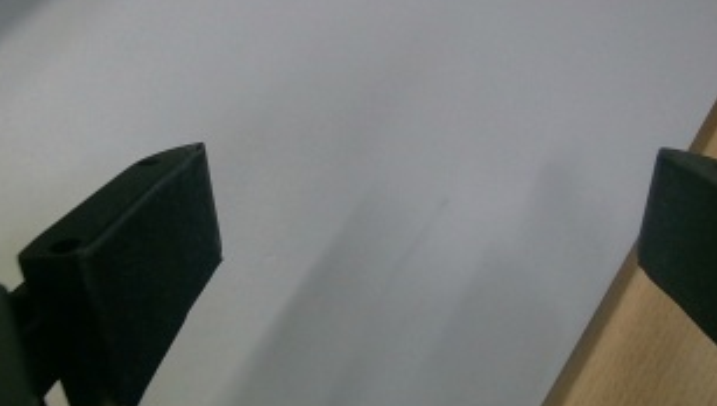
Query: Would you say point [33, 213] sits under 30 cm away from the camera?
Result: yes
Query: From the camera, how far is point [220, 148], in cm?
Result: 15.2 cm
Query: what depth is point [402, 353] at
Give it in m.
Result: 0.120 m
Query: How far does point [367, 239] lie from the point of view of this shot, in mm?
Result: 133 mm
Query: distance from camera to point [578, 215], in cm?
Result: 12.7 cm
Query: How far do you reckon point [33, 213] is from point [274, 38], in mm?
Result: 88 mm
